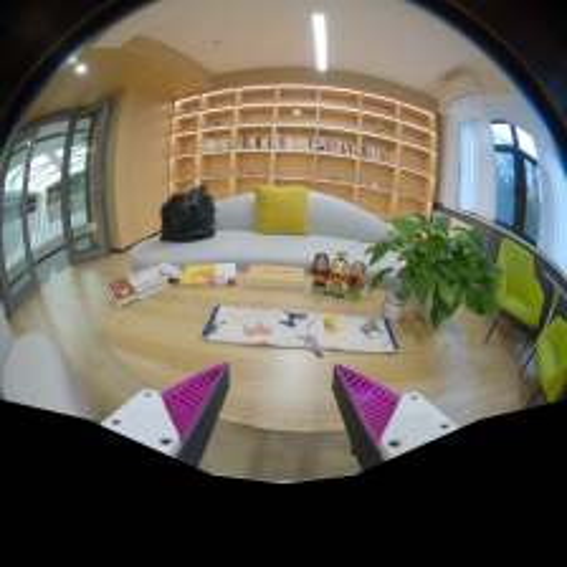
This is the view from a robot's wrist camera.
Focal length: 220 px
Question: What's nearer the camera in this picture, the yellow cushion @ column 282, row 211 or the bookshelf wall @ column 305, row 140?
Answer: The yellow cushion.

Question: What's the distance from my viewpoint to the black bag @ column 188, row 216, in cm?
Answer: Around 122.8 centimeters.

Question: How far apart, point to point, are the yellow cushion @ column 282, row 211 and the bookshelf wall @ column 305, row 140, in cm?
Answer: Around 172.9 centimeters.

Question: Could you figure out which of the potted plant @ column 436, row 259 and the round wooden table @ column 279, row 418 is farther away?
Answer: The potted plant.

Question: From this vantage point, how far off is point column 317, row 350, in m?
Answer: Around 0.495 meters.

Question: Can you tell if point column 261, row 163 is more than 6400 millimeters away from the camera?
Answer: No.

